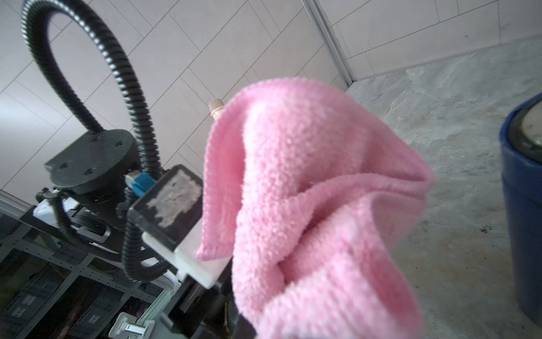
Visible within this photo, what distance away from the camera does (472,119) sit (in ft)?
1.152

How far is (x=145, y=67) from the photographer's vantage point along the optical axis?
565mm

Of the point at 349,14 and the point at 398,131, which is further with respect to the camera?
the point at 349,14

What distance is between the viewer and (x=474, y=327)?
21.1cm

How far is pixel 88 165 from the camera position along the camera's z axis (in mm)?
133

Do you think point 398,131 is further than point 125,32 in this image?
No

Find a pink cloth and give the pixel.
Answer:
[317, 190]

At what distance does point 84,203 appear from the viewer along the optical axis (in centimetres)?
13.6

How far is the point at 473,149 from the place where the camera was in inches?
12.60

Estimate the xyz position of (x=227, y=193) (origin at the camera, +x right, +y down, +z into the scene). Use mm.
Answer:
(-12, 4, 64)

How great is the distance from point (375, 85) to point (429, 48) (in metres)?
0.154

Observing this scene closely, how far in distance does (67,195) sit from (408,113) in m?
0.615

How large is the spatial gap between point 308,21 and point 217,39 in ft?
1.106

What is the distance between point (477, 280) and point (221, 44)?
761 millimetres

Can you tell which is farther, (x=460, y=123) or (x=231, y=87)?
(x=231, y=87)

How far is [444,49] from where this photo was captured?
0.470 m

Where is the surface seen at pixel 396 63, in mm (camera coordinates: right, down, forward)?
(403, -326, 571)

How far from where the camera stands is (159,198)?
0.083 meters
